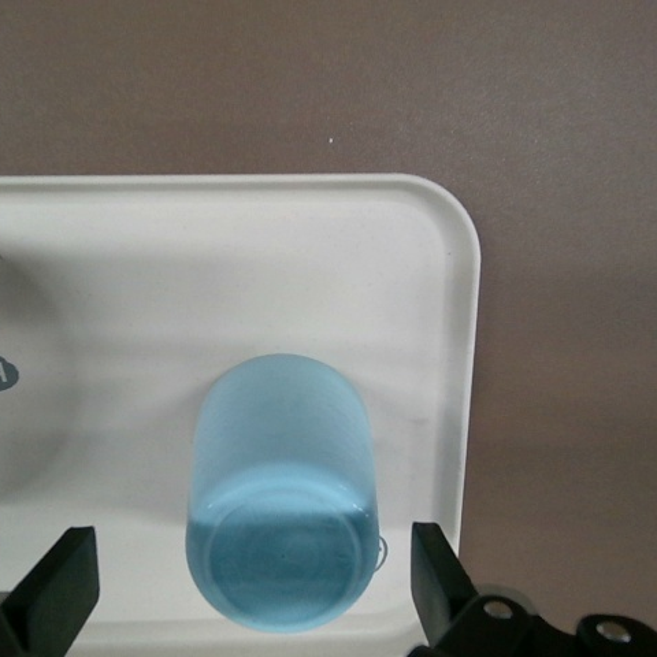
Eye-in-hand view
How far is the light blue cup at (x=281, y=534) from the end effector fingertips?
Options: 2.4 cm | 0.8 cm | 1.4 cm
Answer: 2.4 cm
